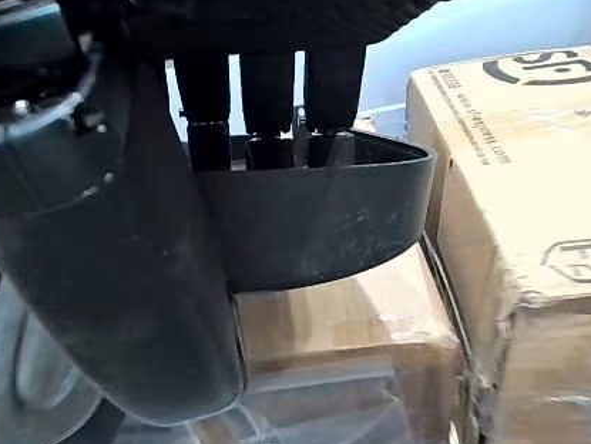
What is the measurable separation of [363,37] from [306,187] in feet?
0.096

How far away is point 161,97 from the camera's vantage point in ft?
0.206

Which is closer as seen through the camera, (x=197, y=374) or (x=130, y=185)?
(x=130, y=185)

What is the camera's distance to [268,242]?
0.282ft

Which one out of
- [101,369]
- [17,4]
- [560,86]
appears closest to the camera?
[17,4]

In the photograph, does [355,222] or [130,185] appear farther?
[355,222]

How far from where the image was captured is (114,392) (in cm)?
7.7

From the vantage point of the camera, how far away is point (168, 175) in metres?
0.063

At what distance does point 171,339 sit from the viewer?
7.2 centimetres

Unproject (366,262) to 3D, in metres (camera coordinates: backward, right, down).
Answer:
(-0.095, 0.015, 0.008)

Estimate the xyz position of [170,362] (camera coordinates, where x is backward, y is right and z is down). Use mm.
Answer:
(-74, -22, 25)

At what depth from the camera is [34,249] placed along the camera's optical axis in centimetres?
5.6

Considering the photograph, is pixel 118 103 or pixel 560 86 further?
pixel 560 86

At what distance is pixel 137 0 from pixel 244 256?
0.162ft

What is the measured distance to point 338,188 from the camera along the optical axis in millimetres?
88

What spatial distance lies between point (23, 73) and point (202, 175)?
36 mm

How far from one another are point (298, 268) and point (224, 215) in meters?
0.019

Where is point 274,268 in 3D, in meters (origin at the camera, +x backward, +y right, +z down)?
(-0.087, -0.004, 0.009)

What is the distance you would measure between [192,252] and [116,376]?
28mm

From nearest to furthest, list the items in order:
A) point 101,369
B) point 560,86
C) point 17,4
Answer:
1. point 17,4
2. point 101,369
3. point 560,86

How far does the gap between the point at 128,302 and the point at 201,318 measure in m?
0.014

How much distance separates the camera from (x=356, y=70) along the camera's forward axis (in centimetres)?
9.8

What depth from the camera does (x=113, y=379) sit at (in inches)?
2.92
